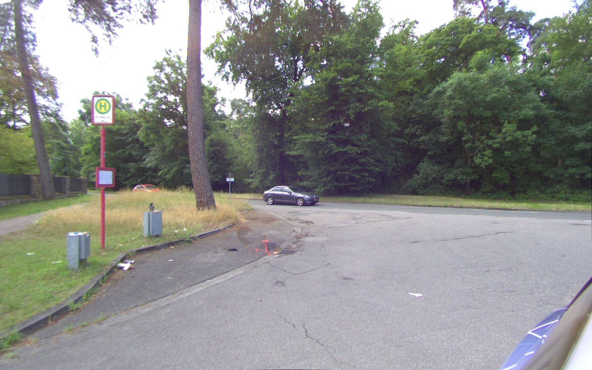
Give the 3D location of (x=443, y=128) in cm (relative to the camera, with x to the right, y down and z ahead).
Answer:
(1429, -481, 2894)

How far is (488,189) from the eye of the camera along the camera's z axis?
27650 mm

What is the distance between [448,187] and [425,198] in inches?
272

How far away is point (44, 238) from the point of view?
8.15 m

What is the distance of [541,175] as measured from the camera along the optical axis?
1130 inches

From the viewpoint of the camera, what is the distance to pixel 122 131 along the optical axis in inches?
1990

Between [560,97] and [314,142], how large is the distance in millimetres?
21469

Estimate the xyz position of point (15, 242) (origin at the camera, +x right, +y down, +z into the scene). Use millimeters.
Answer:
(-6863, 1461, 7603)

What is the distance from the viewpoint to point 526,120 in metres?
28.1

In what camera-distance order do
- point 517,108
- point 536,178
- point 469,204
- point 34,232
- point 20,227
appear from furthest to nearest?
point 536,178
point 517,108
point 469,204
point 20,227
point 34,232

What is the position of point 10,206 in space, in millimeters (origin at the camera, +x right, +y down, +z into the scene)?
(-16318, 1373, 17742)

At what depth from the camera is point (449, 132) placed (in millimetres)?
27372

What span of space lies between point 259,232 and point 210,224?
74.7 inches

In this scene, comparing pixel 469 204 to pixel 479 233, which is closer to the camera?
pixel 479 233

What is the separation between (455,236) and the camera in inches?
355

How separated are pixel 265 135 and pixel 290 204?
11.8 meters

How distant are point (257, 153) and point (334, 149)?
10000mm

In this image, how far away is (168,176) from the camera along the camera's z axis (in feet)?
139

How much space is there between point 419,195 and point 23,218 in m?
29.1

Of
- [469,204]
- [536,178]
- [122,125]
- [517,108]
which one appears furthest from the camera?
[122,125]

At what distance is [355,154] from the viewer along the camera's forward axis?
25.4 m

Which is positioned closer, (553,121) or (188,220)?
(188,220)

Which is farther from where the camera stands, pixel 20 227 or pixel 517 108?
pixel 517 108
